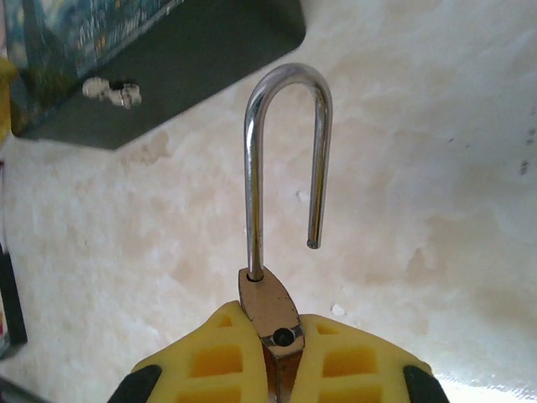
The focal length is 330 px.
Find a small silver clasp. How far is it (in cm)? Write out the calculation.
Location: (112, 91)
Edge pixels: (83, 88), (141, 98)
Span in the image = sqrt((141 - 83)**2 + (98 - 88)**2) = 59 px
Physical span ~ 3.8 cm
Distance = focal length * physical span / span in the image = 330 * 3.8 / 59 = 21.3 cm
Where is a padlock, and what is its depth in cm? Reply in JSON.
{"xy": [264, 298], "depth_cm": 9.0}
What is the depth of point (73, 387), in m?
0.377
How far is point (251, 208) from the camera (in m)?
0.089
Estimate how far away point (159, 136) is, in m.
0.299
